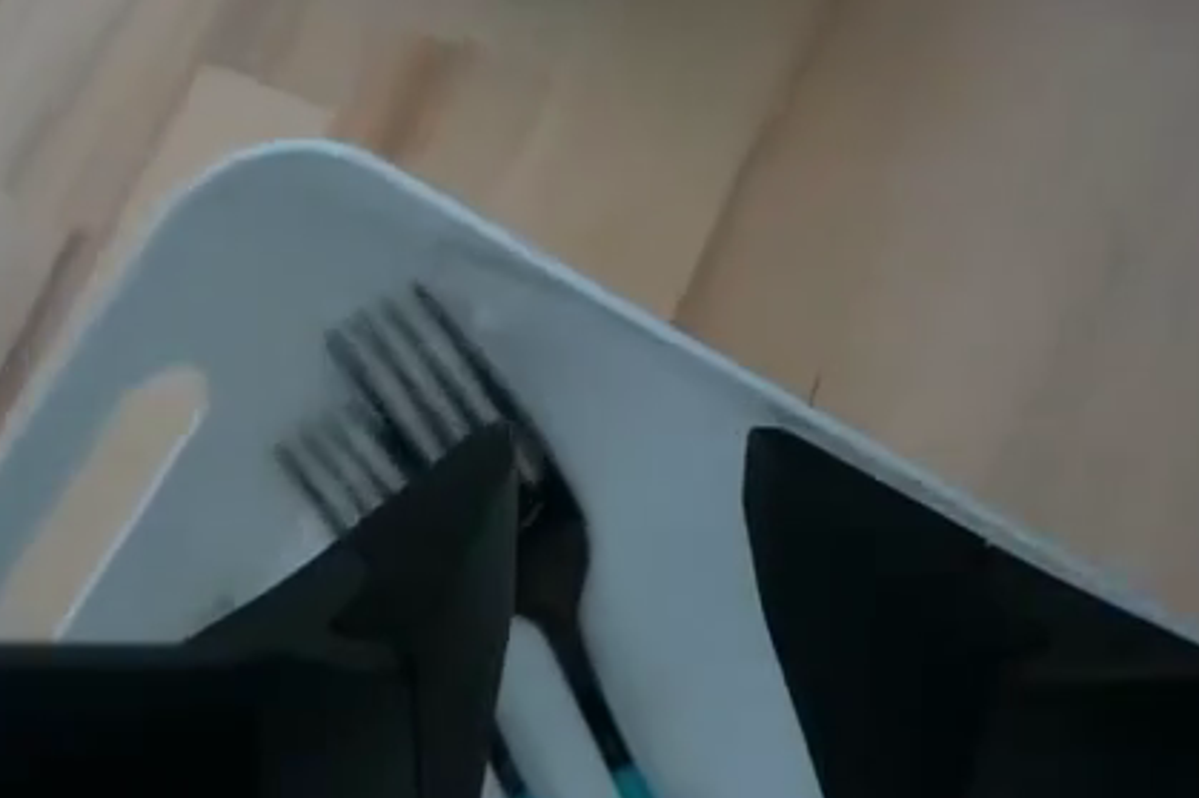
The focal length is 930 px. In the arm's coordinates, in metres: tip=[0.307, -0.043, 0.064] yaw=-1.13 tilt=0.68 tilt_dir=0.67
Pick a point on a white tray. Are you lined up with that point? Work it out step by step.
White tray: pixel (659, 419)
Spot straight below the gripper: (685, 532)
Offset right in the image ≈ -0.004 m
Offset up in the image ≈ 0.022 m
Image right, in the arm's axes = (cos(yaw), sin(yaw)) = (cos(-1.13), sin(-1.13)) = (0.427, -0.904)
Image up, in the arm's axes = (-sin(yaw), cos(yaw)) = (0.904, 0.427)
Move = offset right × image right + offset up × image up = -0.004 × (0.427, -0.904) + 0.022 × (0.904, 0.427) = (0.018, 0.013) m
Goal = tip + move = (0.307, -0.043) + (0.018, 0.013) = (0.325, -0.030) m
Length of the move = √(0.018² + 0.013²) = 0.022 m
Lined up (within 0.02 m)? 0.022 ≥ 0.02, so no
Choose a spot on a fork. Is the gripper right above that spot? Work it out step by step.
Fork: pixel (419, 396)
Spot straight below the gripper: (685, 532)
Offset right in the image ≈ -0.053 m
Offset up in the image ≈ 0.028 m
Image right, in the arm's axes = (cos(yaw), sin(yaw)) = (cos(-1.13), sin(-1.13)) = (0.427, -0.904)
Image up, in the arm's axes = (-sin(yaw), cos(yaw)) = (0.904, 0.427)
Move = offset right × image right + offset up × image up = -0.053 × (0.427, -0.904) + 0.028 × (0.904, 0.427) = (0.003, 0.060) m
Goal = tip + move = (0.307, -0.043) + (0.003, 0.060) = (0.310, 0.017) m
Length of the move = √(0.003² + 0.060²) = 0.060 m
Lined up (within 0.02 m)? 0.060 ≥ 0.02, so no
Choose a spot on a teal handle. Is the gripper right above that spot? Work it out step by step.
Teal handle: pixel (628, 779)
Spot straight below the gripper: (685, 532)
Offset right in the image ≈ -0.012 m
Offset up in the image ≈ -0.044 m
Image right, in the arm's axes = (cos(yaw), sin(yaw)) = (cos(-1.13), sin(-1.13)) = (0.427, -0.904)
Image up, in the arm's axes = (-sin(yaw), cos(yaw)) = (0.904, 0.427)
Move = offset right × image right + offset up × image up = -0.012 × (0.427, -0.904) + (-0.044) × (0.904, 0.427) = (-0.045, -0.008) m
Goal = tip + move = (0.307, -0.043) + (-0.045, -0.008) = (0.262, -0.051) m
Length of the move = √((-0.045)² + (-0.008)²) = 0.046 m
Lined up (within 0.02 m)? 0.046 ≥ 0.02, so no
